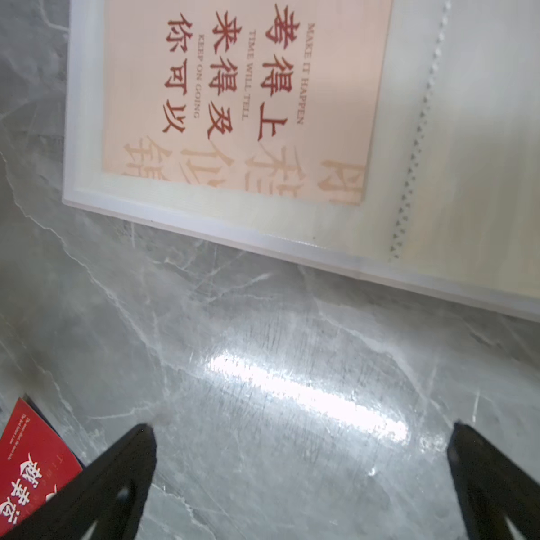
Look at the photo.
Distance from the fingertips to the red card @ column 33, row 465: 25.1 cm.
